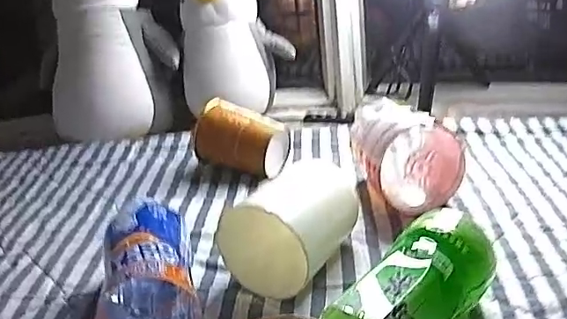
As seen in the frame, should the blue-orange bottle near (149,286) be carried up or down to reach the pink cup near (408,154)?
up
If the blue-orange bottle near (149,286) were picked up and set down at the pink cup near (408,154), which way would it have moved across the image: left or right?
right
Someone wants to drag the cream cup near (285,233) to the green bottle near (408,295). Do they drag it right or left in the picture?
right
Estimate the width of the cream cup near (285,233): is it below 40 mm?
no
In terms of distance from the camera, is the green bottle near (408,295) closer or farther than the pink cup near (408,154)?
closer
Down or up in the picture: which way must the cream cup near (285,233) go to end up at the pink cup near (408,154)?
up
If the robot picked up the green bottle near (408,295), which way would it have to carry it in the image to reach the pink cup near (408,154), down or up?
up
